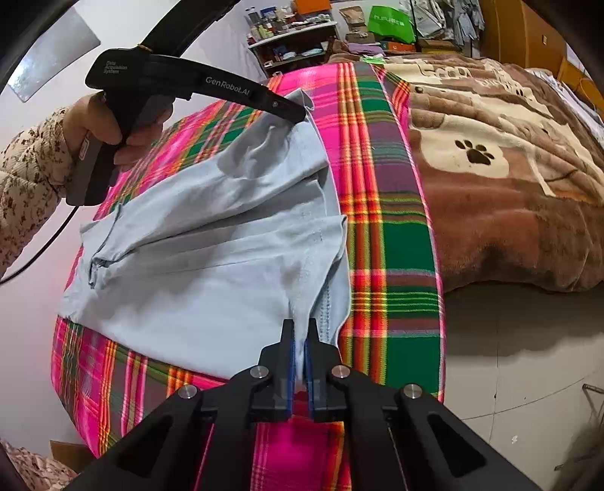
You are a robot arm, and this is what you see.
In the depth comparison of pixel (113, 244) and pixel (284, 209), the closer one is pixel (284, 209).
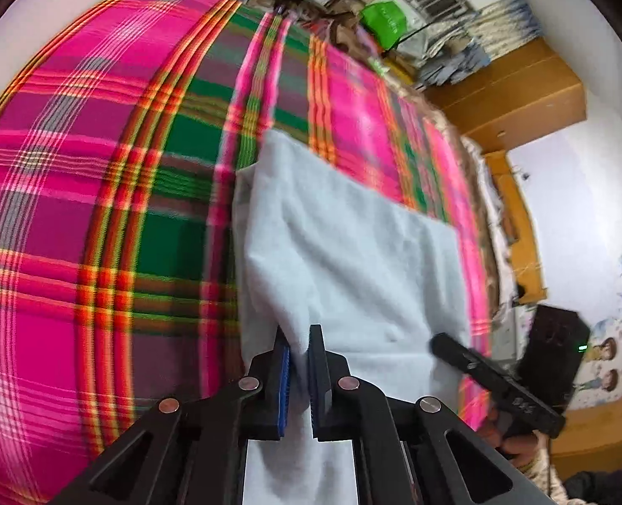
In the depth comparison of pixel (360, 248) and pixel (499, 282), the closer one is pixel (360, 248).
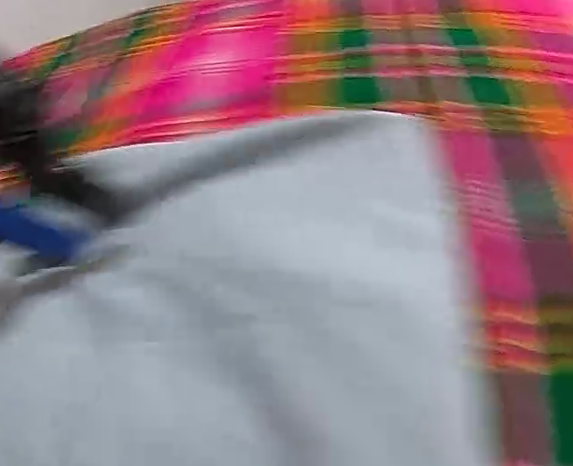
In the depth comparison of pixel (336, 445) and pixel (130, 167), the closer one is pixel (336, 445).
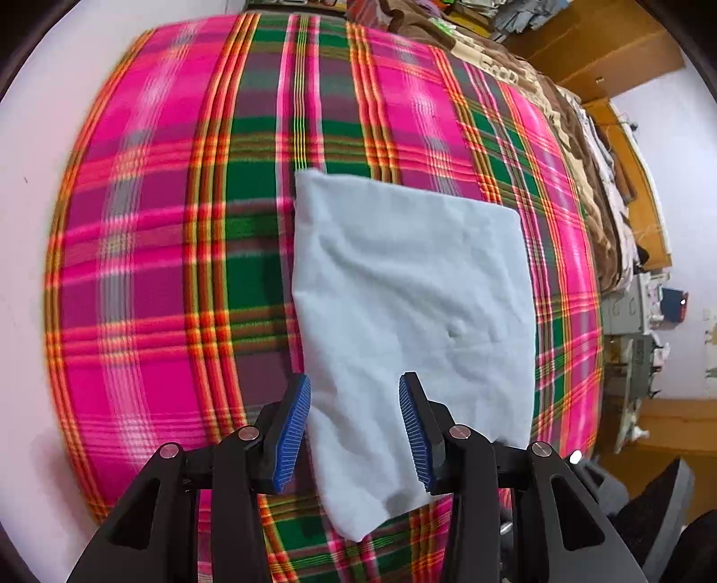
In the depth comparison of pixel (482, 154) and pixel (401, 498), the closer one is pixel (401, 498).
